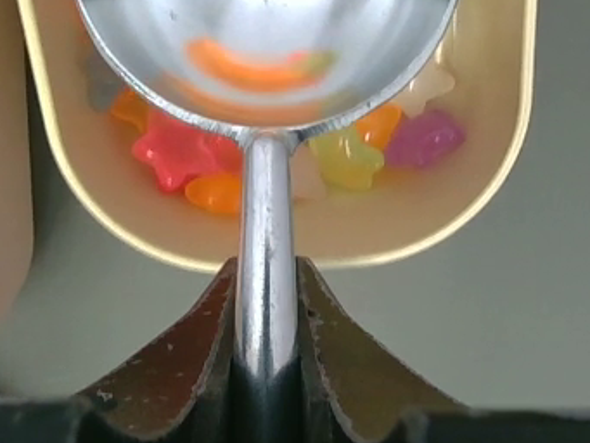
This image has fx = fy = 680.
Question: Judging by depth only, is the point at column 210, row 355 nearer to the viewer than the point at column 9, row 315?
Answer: Yes

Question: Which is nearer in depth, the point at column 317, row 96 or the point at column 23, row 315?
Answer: point at column 317, row 96

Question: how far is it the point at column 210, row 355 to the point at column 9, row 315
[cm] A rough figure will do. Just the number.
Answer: 15

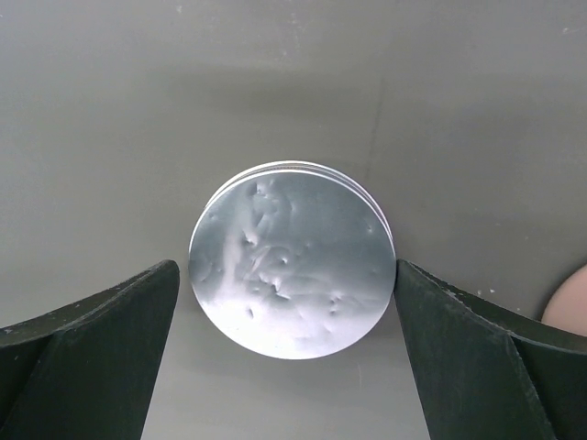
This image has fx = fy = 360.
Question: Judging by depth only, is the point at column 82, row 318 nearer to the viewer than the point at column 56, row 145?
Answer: Yes

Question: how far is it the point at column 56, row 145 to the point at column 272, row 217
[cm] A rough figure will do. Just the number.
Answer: 10

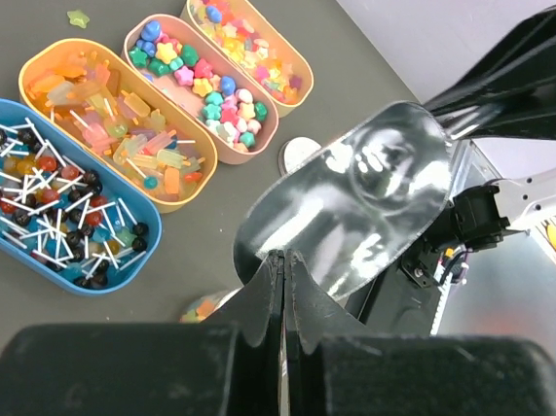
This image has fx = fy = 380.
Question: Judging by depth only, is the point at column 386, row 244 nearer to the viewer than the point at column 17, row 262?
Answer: Yes

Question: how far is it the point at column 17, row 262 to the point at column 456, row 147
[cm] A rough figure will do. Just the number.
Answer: 77

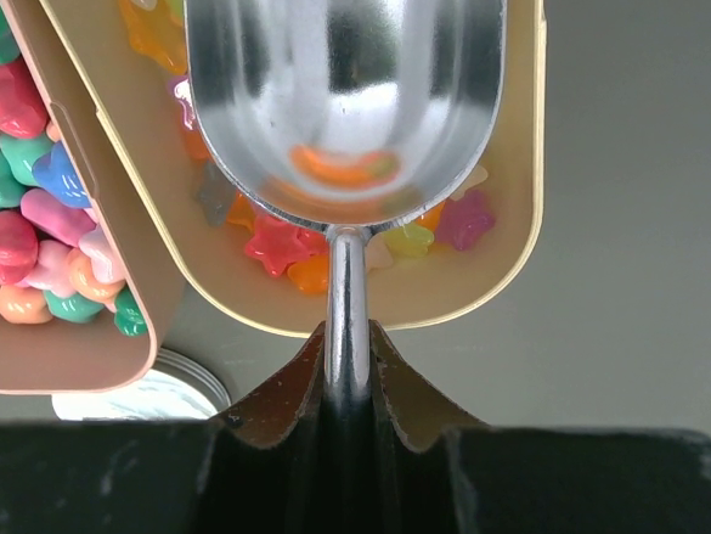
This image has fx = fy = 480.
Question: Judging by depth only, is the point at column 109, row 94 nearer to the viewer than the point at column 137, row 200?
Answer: Yes

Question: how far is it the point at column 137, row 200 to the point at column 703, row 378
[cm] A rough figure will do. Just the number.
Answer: 26

